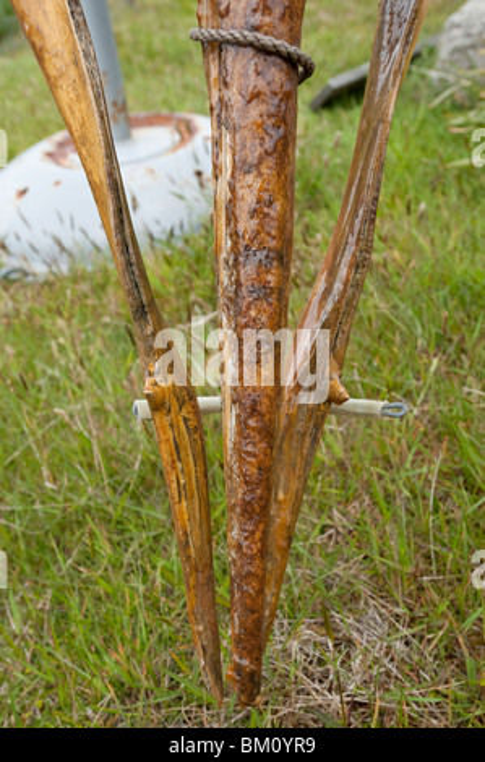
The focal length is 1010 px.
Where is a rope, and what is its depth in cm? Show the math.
Position in the image: (260, 46)
Edge pixels: (190, 29), (313, 64)
Span in the image = sqrt((313 - 190)**2 + (64 - 29)**2) = 128 px
Physical span ~ 12.0 cm
Distance from the camera = focal length * physical span / span in the image = 1010 * 12.0 / 128 = 94.7 cm
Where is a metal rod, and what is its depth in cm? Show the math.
Position in the image: (334, 410)
Edge pixels: (133, 407), (406, 410)
Span in the image = sqrt((406 - 133)**2 + (410 - 407)**2) = 273 px
Physical span ~ 29.1 cm
Distance from the camera = focal length * physical span / span in the image = 1010 * 29.1 / 273 = 107.7 cm
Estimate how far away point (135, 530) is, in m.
1.411
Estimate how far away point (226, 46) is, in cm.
96.6
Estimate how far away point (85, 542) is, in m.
1.427
